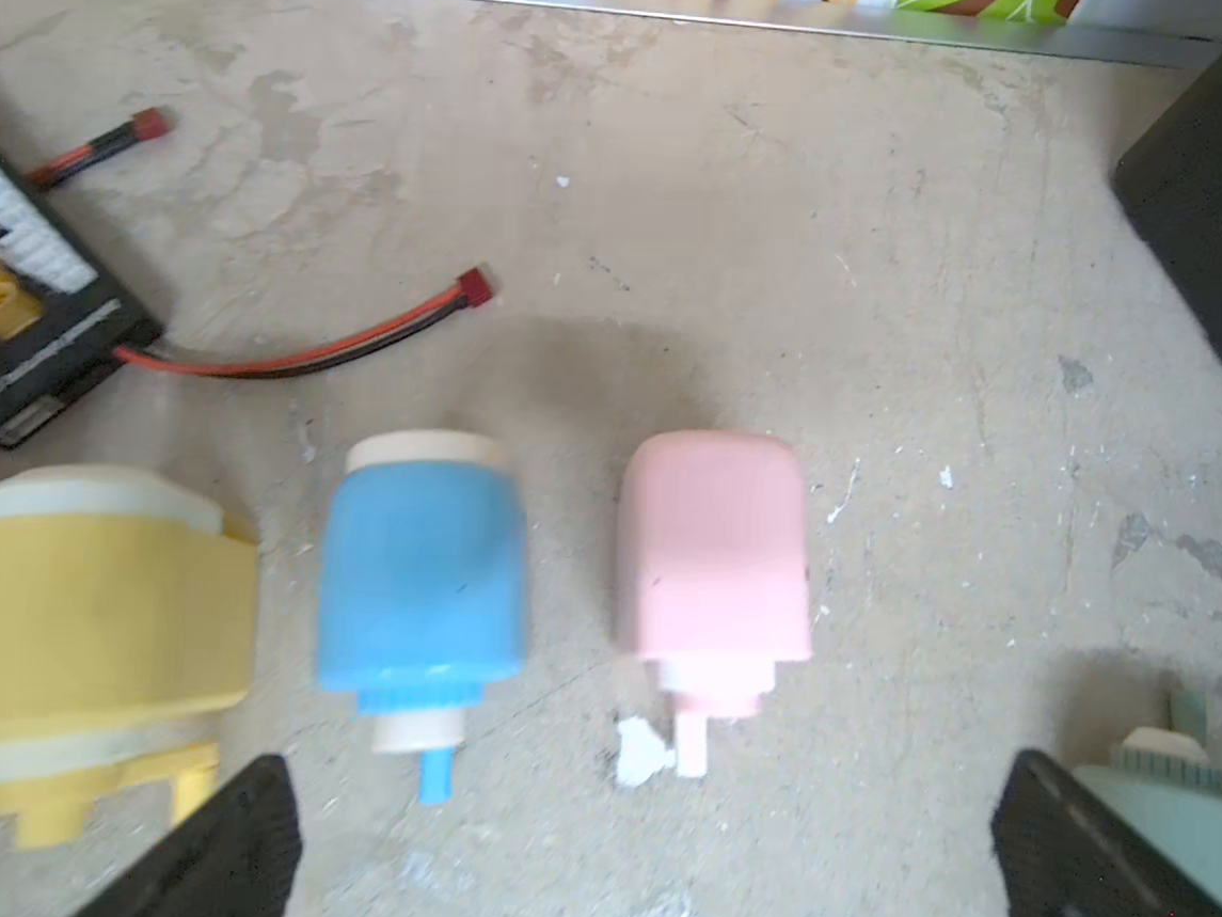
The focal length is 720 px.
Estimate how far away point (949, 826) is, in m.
0.267
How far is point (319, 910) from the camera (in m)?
0.233
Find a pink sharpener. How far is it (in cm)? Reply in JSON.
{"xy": [714, 574], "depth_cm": 20.6}
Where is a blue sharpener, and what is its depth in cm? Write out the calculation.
Location: (421, 585)
Opposite edges: (318, 615), (526, 619)
Size in pixels = sqrt((526 - 318)**2 + (619 - 615)**2) = 208 px
Real size ~ 5.5 cm
Depth = focal length * real size / size in pixels = 720 * 5.5 / 208 = 19.0 cm
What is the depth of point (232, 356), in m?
0.286
